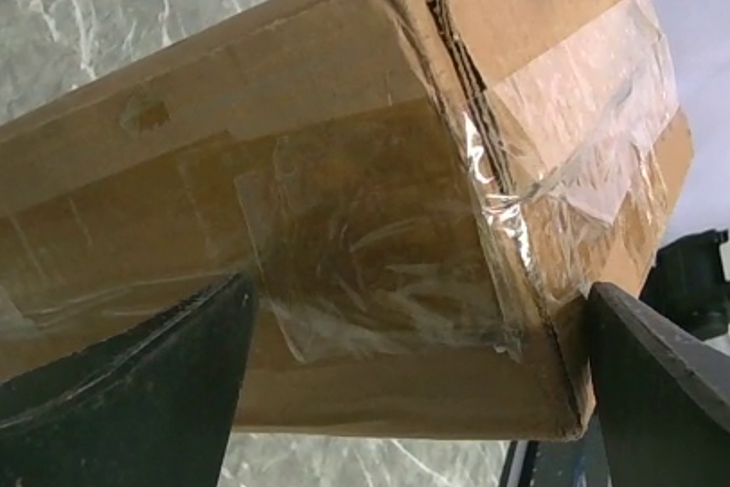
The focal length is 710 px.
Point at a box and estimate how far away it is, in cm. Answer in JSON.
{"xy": [432, 142], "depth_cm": 12.2}
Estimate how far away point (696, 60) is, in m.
0.809
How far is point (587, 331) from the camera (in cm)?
14.4
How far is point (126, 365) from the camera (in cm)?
9.5
